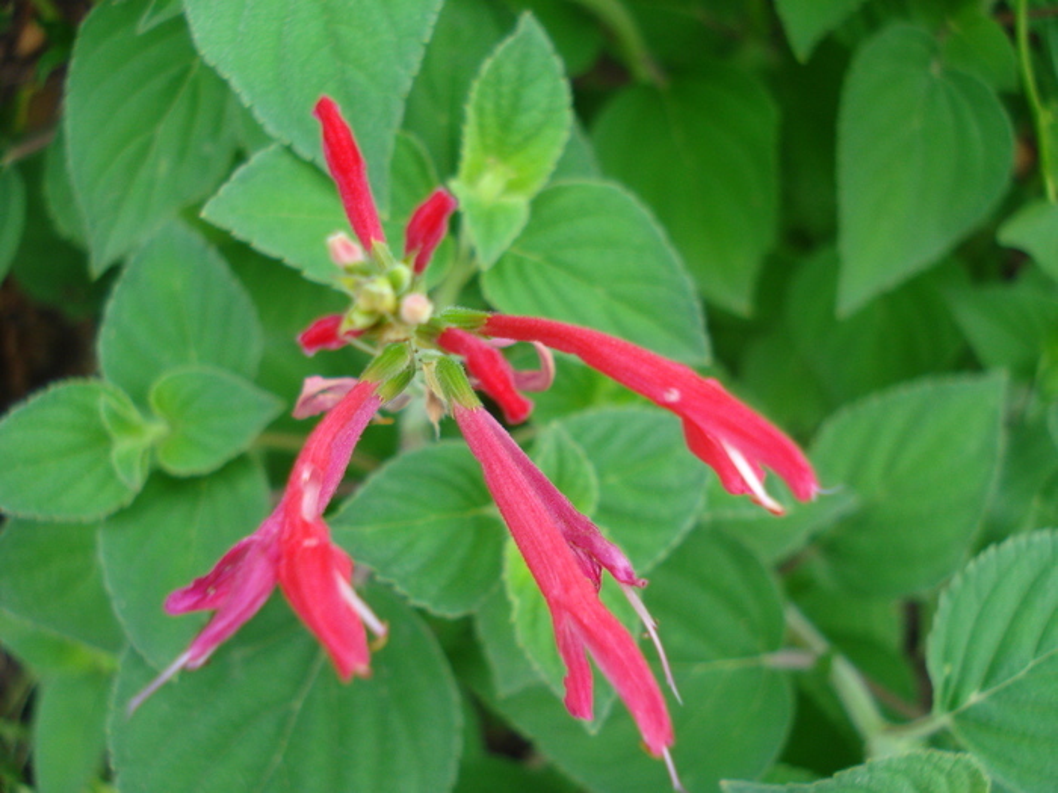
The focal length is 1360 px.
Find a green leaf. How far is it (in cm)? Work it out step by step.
Pixel: (913, 162)
Opposite edges: (886, 289), (934, 41)
Size in pixels = √((934 - 886)² + (289 - 41)²) = 253 px
Actual size ≈ 3.5 cm
Depth = focal length · actual size / size in pixels = 1360 · 3.5 / 253 = 18.8 cm
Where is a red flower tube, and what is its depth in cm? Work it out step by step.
Pixel: (686, 399)
Opposite edges: (490, 314), (816, 487)
Size in pixels = √((816 - 490)² + (487 - 314)²) = 369 px
Actual size ≈ 3.2 cm
Depth = focal length · actual size / size in pixels = 1360 · 3.2 / 369 = 11.8 cm
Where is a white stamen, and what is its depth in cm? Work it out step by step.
Pixel: (653, 635)
Opposite edges: (624, 583), (682, 703)
Size in pixels = √((682 - 624)² + (703 - 583)²) = 133 px
Actual size ≈ 1.2 cm
Depth = focal length · actual size / size in pixels = 1360 · 1.2 / 133 = 12.3 cm
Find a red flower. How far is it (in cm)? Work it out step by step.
Pixel: (567, 577)
Opposite edges: (464, 399), (670, 765)
Size in pixels = √((670 - 464)² + (765 - 399)²) = 420 px
Actual size ≈ 3.6 cm
Depth = focal length · actual size / size in pixels = 1360 · 3.6 / 420 = 11.7 cm
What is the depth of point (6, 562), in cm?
16.7
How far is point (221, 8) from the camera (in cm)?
13.4
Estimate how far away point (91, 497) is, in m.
0.16
